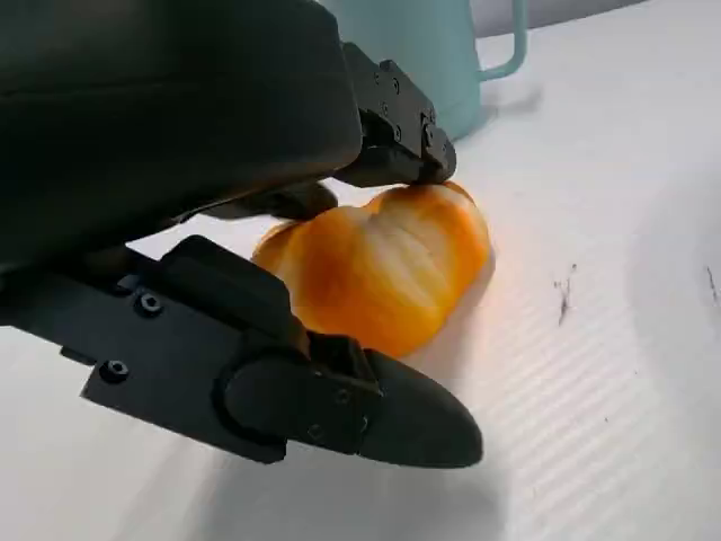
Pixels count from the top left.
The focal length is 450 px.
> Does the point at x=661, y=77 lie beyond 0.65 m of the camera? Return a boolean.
false
